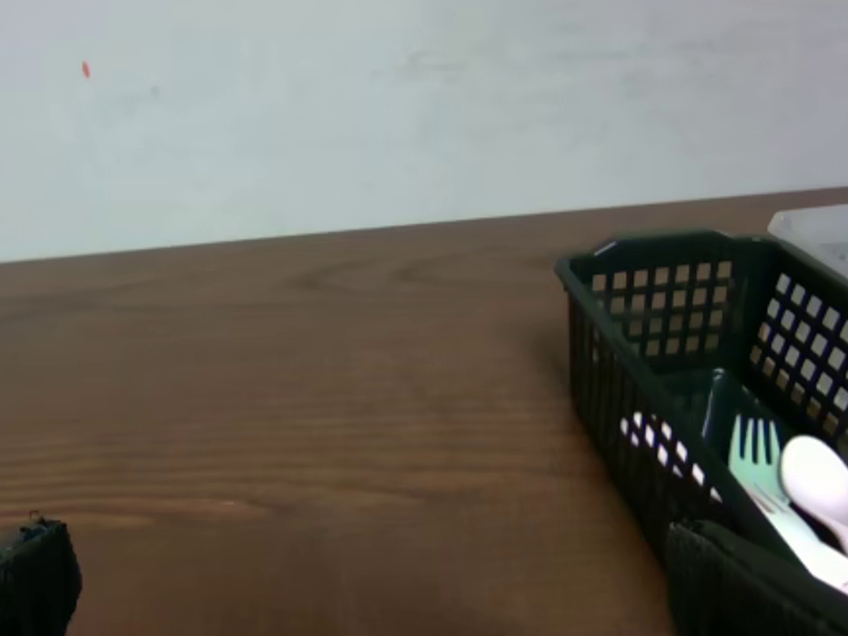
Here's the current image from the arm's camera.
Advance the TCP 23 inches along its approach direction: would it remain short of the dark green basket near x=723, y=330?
No

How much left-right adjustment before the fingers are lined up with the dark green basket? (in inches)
Right 8.2 inches

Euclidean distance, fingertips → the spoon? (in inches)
~11.3 inches

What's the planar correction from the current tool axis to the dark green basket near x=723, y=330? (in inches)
Right 8.2 inches, down 3.5 inches

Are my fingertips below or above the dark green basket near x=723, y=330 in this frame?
Below

